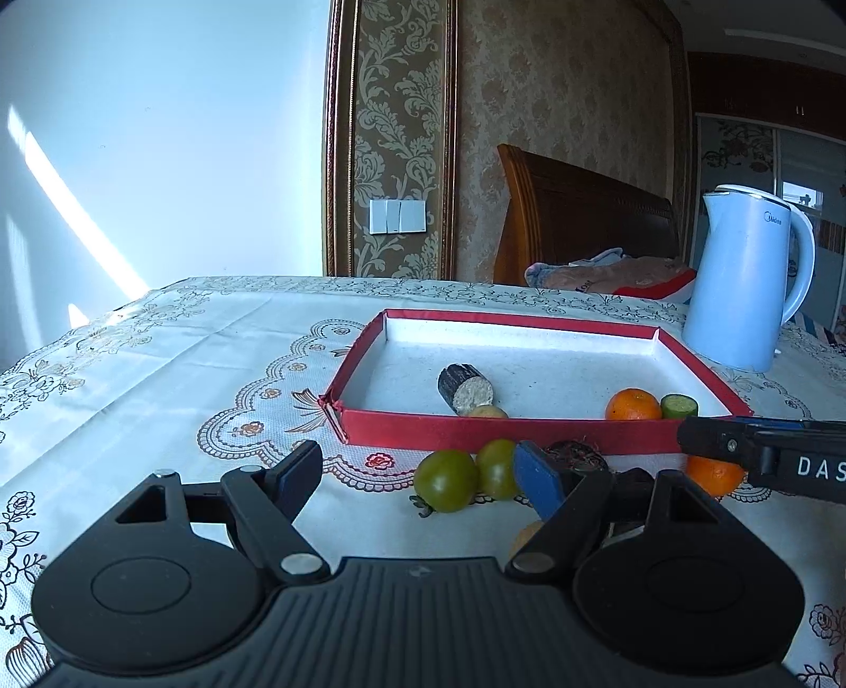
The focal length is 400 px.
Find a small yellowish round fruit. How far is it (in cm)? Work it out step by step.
Pixel: (483, 412)
Opposite edges: (470, 410), (504, 411)
Span in the image = √((504 - 470)² + (411 - 410)²) = 34 px
Physical span ≈ 2.2 cm
Distance from the camera = focal length · physical span / span in the image = 400 · 2.2 / 34 = 25.9 cm
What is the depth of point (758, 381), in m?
0.347
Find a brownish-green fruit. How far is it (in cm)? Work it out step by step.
Pixel: (448, 474)
Opposite edges: (413, 481), (478, 481)
Span in the image = 478 - 413 = 65 px
Physical span ≈ 3.4 cm
Distance from the camera = focal length · physical span / span in the image = 400 · 3.4 / 65 = 20.9 cm
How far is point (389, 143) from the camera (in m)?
0.919
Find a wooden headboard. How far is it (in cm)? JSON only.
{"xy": [568, 213], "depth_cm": 136.0}
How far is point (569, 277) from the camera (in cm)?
114.5
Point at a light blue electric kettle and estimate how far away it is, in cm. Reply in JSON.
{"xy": [738, 311], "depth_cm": 37.4}
